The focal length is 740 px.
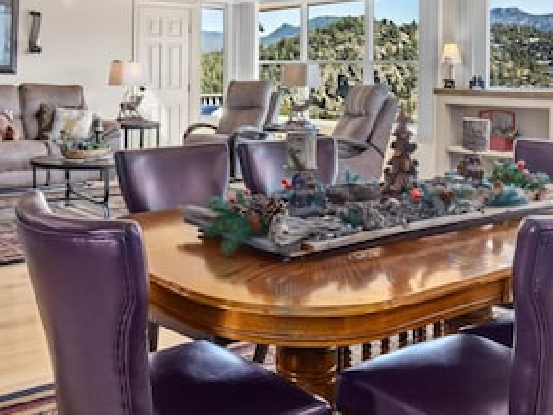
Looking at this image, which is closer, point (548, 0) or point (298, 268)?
point (298, 268)

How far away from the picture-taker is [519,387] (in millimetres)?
1557

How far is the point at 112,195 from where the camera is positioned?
7009 mm

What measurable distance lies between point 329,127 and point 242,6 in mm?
2278

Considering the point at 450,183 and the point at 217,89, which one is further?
the point at 217,89

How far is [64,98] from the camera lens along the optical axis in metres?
8.07

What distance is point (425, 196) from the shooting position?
2237 mm

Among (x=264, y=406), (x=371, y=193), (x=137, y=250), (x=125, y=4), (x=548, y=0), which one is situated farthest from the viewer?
(x=125, y=4)

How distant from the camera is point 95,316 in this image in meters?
1.42

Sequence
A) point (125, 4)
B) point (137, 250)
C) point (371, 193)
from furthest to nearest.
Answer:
point (125, 4)
point (371, 193)
point (137, 250)

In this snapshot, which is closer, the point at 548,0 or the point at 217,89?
the point at 548,0

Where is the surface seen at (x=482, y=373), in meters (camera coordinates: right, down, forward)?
(0.48, 0.38, 1.87)

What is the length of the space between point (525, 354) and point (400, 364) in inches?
17.4

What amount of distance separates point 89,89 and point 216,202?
7.14 metres

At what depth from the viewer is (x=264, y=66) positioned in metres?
10.3

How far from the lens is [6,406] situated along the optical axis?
8.72 feet

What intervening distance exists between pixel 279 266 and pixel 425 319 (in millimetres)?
343

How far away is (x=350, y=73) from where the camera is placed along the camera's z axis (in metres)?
9.22

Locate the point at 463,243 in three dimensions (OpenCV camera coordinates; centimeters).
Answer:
(50, 9, 208)

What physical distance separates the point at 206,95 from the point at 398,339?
7325mm

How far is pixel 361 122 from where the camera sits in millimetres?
6580

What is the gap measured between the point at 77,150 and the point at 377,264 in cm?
453

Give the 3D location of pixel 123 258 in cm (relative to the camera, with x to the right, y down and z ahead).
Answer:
(-28, 9, 136)
